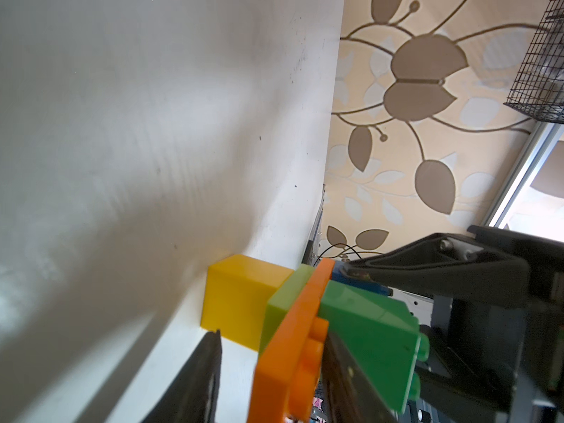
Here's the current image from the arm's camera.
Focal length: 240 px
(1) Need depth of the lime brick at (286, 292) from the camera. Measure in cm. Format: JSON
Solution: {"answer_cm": 10.9}
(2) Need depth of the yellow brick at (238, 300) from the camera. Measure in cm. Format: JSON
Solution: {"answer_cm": 11.6}
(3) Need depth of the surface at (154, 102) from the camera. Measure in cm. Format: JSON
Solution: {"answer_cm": 6.8}
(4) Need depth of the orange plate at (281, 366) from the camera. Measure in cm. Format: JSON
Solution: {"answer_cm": 6.9}
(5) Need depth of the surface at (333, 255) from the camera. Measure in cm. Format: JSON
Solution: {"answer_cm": 79.9}
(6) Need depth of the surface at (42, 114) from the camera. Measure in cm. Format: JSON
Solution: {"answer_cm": 4.4}
